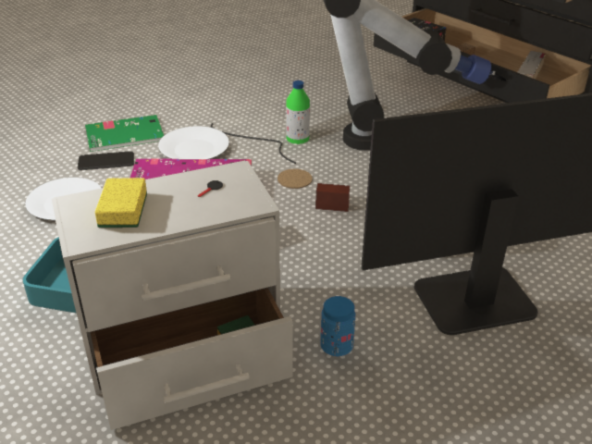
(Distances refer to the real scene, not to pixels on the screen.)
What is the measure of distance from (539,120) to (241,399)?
72.6 centimetres

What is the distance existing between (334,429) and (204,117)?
1.193 meters

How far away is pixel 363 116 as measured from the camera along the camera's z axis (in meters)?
1.936

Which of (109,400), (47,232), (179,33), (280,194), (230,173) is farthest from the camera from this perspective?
(179,33)

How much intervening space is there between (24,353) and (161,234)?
441mm

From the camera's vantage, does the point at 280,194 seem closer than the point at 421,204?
No

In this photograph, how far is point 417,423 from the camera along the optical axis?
1.239 metres

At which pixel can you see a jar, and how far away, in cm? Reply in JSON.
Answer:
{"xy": [338, 326], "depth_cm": 130.9}

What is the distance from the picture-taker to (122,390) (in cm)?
116.8

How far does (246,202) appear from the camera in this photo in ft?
4.008

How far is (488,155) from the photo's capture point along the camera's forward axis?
1.272 meters

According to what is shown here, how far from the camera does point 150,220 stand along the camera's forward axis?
1176mm

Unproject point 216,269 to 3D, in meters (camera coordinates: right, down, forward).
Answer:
(-0.135, 0.081, 1.208)

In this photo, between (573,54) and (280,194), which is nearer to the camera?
(280,194)

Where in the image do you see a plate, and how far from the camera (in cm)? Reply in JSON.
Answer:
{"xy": [193, 142], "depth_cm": 201.4}

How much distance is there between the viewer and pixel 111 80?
2.348 meters

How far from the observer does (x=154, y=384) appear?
1.187m

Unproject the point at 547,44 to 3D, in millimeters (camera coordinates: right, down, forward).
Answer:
(721, -508, 2039)

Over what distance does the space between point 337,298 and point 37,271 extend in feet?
2.121
